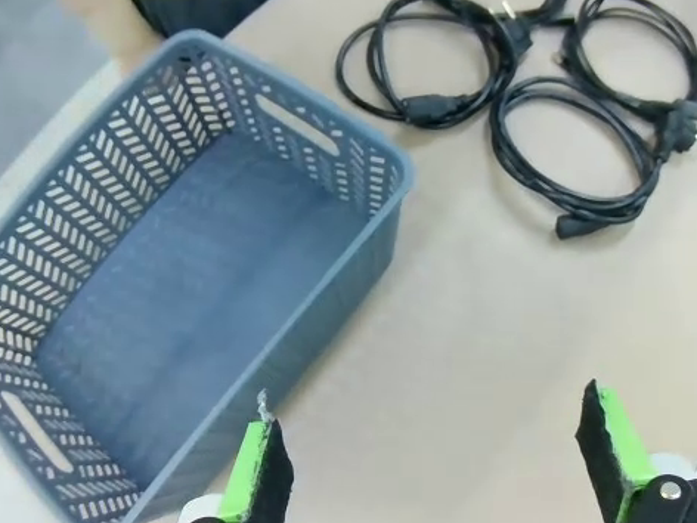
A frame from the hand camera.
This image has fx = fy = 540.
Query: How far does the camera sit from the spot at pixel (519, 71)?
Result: It's 48.7 centimetres away.
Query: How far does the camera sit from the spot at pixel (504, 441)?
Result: It's 37.1 centimetres away.
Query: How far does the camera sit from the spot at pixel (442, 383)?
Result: It's 39.0 centimetres away.
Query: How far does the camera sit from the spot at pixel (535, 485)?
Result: It's 35.7 centimetres away.
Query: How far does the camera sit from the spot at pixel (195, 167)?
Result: It's 47.0 centimetres away.
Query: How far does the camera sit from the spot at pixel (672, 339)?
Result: It's 38.5 centimetres away.
